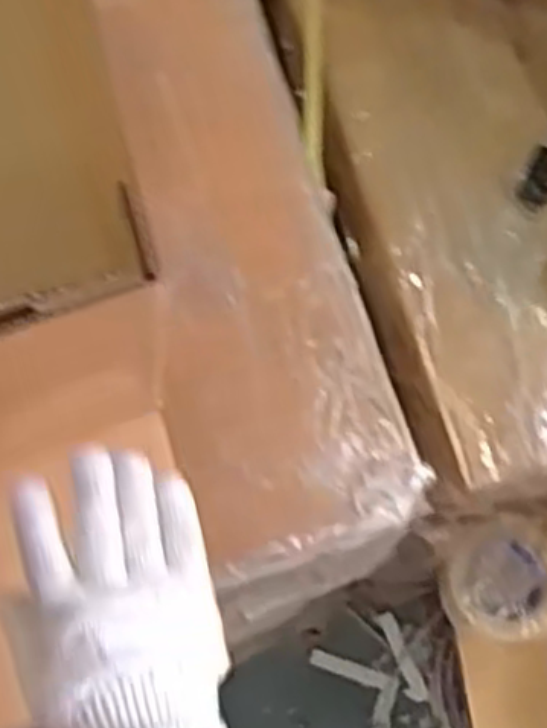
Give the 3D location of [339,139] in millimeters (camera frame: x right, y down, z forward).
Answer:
(52, -180, 895)

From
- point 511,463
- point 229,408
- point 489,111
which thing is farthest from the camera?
point 489,111

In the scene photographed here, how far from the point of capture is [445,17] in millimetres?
924

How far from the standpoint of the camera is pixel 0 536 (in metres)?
0.642

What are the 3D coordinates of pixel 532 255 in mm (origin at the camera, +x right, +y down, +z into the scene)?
(202, -83, 863)

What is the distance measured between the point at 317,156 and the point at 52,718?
0.548 m

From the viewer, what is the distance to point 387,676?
4.698ft

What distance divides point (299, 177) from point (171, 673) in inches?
16.85

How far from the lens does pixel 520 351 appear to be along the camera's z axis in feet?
2.757

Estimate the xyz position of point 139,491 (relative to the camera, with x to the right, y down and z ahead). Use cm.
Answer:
(-6.8, 6.5, 53.9)

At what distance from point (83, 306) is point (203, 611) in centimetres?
16.6

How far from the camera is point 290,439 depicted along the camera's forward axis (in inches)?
28.49

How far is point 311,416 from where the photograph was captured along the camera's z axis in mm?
731

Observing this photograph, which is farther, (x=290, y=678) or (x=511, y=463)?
(x=290, y=678)

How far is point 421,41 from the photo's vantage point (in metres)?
0.910

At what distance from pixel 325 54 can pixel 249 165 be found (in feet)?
0.528

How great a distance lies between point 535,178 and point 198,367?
0.324 m

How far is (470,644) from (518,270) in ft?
1.266

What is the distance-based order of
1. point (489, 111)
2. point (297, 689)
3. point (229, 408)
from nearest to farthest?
point (229, 408) < point (489, 111) < point (297, 689)

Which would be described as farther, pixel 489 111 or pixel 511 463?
pixel 489 111

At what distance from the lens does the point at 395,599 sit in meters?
1.442

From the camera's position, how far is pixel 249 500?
705 mm
